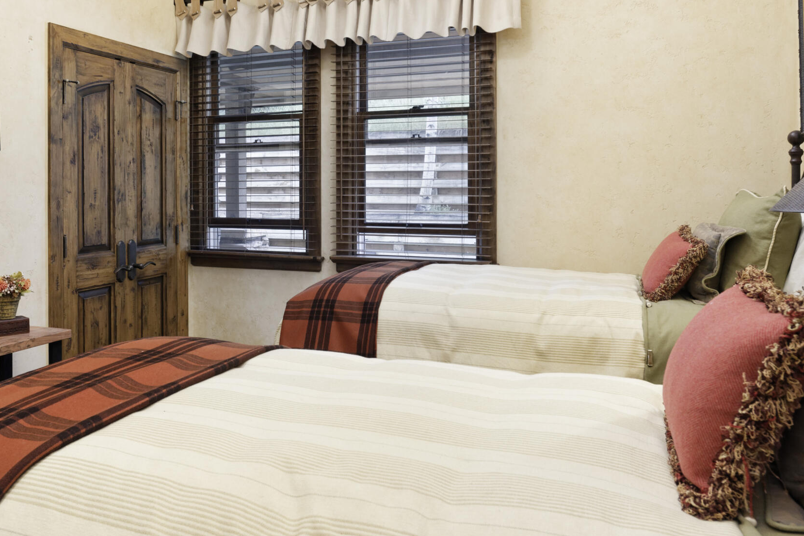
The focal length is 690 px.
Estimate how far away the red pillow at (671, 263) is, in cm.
265.0
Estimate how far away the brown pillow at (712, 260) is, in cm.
251.6
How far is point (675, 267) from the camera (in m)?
2.578
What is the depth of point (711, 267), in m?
2.451
